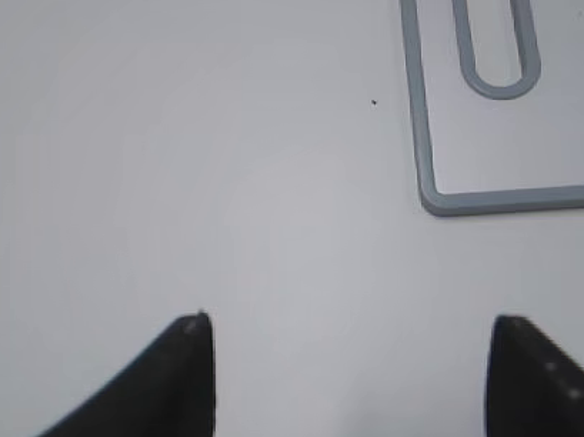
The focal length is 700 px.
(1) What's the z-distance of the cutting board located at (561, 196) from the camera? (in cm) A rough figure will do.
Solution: I'd estimate 33cm.
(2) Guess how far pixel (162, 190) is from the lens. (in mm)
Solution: Maybe 368mm.
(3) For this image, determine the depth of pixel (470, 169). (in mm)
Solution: Pixel (470, 169) sits about 340mm away.
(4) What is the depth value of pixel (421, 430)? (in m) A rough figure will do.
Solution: Close to 0.31m.
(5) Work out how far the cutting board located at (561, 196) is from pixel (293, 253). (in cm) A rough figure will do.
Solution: Best guess: 13cm.
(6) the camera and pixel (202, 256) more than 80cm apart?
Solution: no
